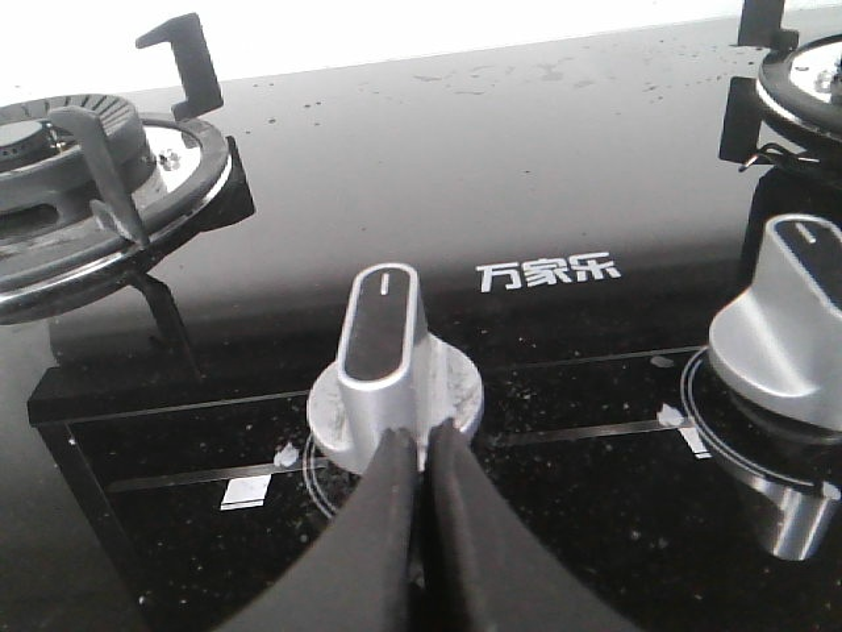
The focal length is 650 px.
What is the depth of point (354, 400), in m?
0.132
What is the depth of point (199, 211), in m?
0.295
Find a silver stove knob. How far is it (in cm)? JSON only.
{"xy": [396, 378], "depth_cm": 13.0}
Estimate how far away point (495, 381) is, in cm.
18.5
